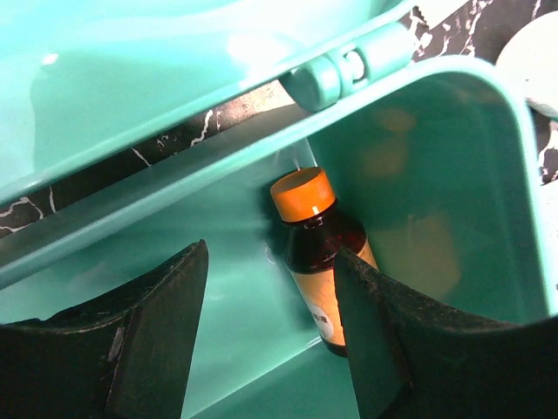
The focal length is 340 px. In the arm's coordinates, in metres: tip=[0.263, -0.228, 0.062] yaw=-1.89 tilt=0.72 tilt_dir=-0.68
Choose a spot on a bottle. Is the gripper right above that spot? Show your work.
Bottle: at (305, 200)
Where the gripper would land: (247, 230)
Offset right in the image ≈ 0.020 m
Offset up in the image ≈ 0.021 m
Image right, in the arm's axes = (cos(yaw), sin(yaw)) = (cos(-1.89), sin(-1.89)) = (-0.314, -0.949)
Image up, in the arm's axes = (-sin(yaw), cos(yaw)) = (0.949, -0.314)
Move = offset right × image right + offset up × image up = 0.020 × (-0.314, -0.949) + 0.021 × (0.949, -0.314) = (0.014, -0.026) m
Goal = tip + move = (0.263, -0.228) + (0.014, -0.026) = (0.277, -0.254) m
Distance to move = √(0.014² + (-0.026)²) = 0.030 m
Lined up (within 0.02 m)? 0.030 ≥ 0.02, so no
